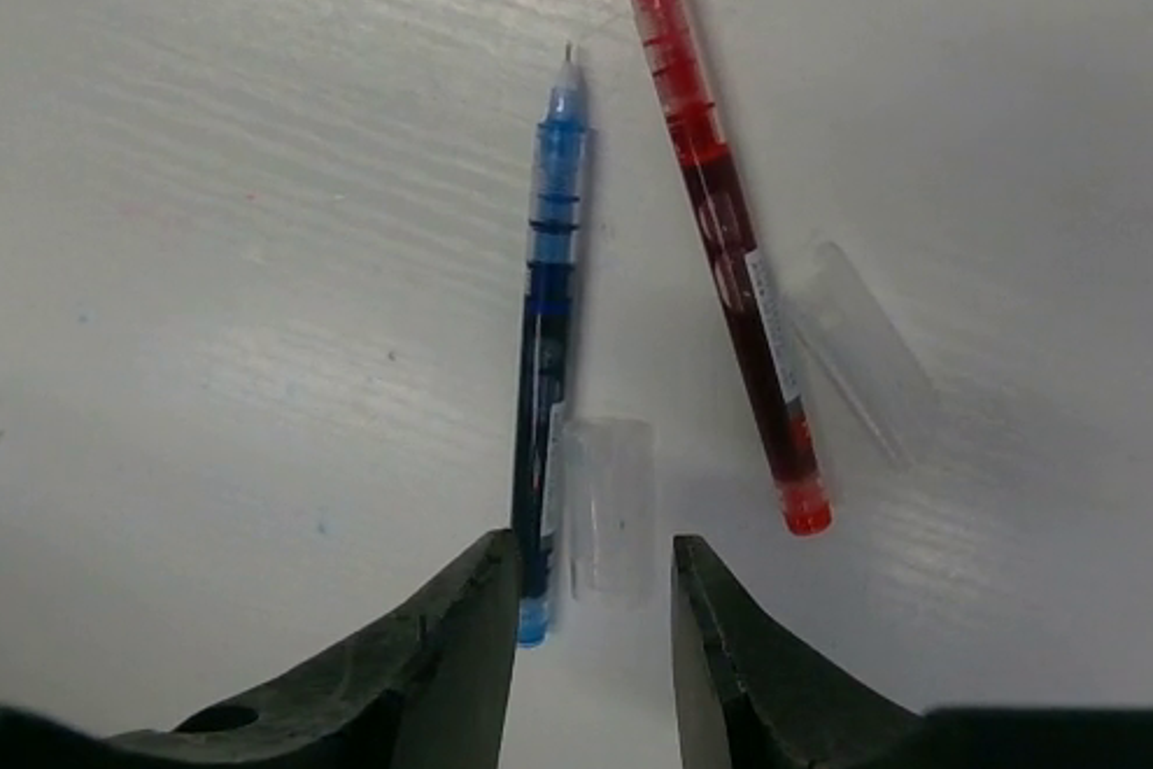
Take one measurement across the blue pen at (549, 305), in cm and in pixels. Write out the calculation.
True span ≈ 12.3 cm
Endpoints: (523, 644), (569, 47)
Span in the image = √((569 - 523)² + (644 - 47)²) = 599 px
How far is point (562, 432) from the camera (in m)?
0.188
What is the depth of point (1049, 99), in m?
0.156
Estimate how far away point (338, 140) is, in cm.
17.2
